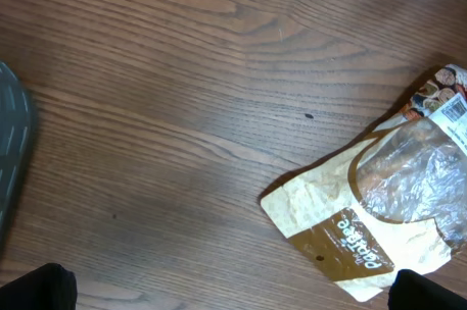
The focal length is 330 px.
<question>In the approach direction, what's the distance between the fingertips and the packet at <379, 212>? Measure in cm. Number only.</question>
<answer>16.3</answer>
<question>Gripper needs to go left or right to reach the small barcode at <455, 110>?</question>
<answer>right</answer>
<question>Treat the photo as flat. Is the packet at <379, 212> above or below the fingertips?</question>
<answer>above</answer>
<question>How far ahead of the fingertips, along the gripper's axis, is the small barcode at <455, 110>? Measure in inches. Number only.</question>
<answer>8.3</answer>
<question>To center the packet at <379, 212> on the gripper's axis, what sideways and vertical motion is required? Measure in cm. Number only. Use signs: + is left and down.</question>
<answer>[-12.6, 8.5]</answer>
